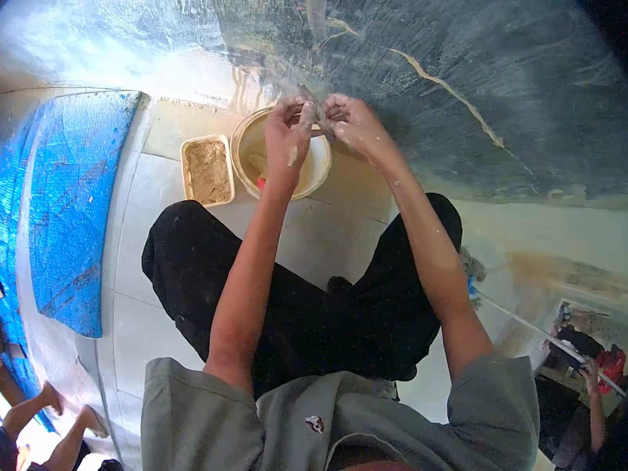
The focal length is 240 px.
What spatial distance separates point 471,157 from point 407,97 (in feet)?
0.681

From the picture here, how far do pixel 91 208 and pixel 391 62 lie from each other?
743 millimetres

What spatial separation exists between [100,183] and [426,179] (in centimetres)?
86.5

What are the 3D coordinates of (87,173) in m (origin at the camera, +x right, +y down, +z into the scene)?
(-0.611, -0.180, 0.424)

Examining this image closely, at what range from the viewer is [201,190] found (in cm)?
53.3

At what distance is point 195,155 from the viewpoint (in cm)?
51.9

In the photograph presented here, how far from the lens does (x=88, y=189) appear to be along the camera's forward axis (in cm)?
42.9

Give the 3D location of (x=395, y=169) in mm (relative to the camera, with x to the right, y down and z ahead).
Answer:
(101, -81, 279)

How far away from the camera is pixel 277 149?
0.286m

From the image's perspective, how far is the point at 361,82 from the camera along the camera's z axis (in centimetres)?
32.1

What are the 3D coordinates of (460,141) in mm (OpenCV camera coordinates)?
(283, -178, 375)

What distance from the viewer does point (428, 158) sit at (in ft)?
1.595

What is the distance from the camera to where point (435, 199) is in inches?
15.27

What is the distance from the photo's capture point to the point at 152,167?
50.8 cm

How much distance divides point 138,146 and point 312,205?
0.520 meters

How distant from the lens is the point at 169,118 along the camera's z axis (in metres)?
0.508
